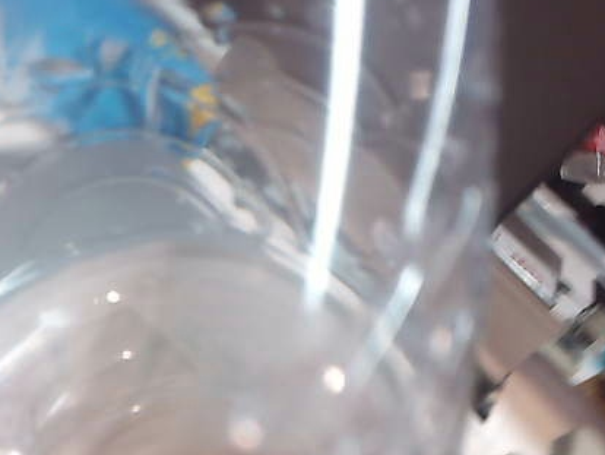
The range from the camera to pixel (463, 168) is 54.1 cm.
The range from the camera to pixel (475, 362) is 54.3 cm.
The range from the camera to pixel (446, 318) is 52.9 cm.
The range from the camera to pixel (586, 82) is 51.7 cm.
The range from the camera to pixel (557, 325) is 53.6 cm.
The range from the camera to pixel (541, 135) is 54.0 cm.
